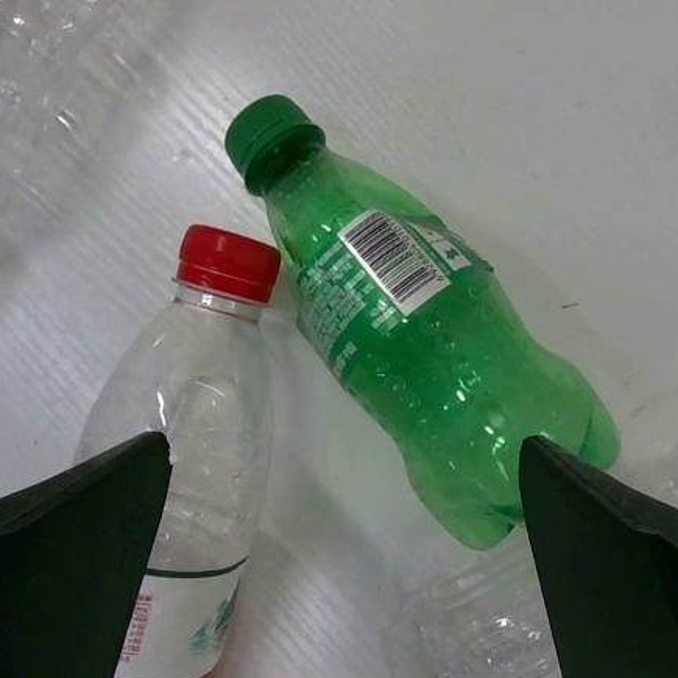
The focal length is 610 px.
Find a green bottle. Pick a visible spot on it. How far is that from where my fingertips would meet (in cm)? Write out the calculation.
Where the fingertips would meet: at (340, 448), depth ≈ 14.9 cm
Green bottle: at (410, 320), depth ≈ 16.7 cm
Forward = object depth - fingertip depth = 16.7 - 14.9 = 1.8 cm
Right of the fingertips ≈ 1.8 cm
Down from the fingertips ≈ -3.3 cm
Straight-line distance = √(forward² + right² + down²) = √(1.8² + 1.8² + (-3.3)²) = 4.2 cm
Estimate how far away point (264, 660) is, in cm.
23.8
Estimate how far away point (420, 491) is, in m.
0.185
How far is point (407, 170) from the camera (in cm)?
22.4
